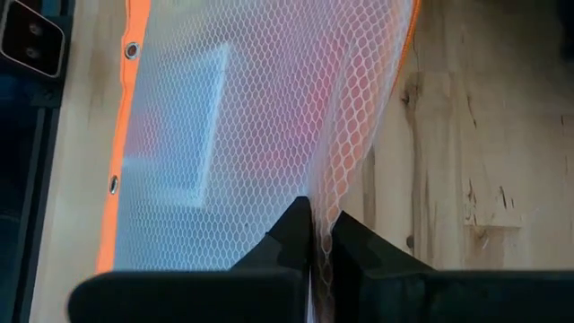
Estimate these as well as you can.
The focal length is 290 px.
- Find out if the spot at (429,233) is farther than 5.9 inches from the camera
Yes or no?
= yes
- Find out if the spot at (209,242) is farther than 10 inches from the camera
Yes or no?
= no
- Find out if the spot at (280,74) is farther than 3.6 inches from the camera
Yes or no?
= yes
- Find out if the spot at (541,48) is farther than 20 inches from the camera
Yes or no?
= no
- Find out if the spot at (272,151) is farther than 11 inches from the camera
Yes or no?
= no
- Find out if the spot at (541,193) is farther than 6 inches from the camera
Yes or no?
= yes
